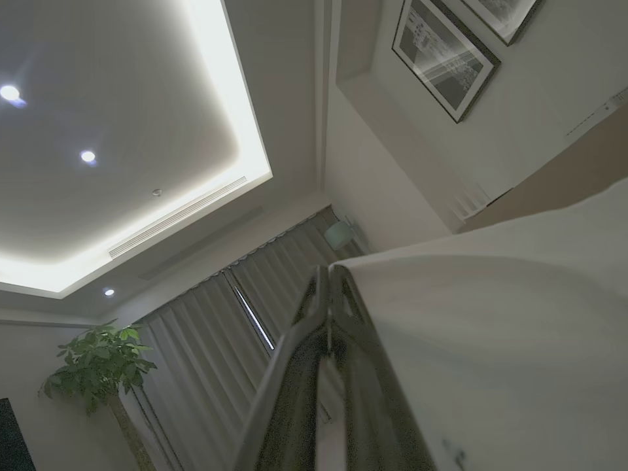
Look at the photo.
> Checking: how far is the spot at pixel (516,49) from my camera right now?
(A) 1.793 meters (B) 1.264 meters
B
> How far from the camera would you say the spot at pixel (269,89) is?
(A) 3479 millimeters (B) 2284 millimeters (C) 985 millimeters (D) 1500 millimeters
B
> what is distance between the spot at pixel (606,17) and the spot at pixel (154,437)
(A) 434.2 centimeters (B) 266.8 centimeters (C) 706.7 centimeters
A
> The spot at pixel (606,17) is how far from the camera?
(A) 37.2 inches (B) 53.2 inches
A
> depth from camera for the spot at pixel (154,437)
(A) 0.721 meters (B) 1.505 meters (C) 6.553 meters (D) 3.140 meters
D
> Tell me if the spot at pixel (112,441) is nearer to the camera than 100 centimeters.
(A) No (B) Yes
A
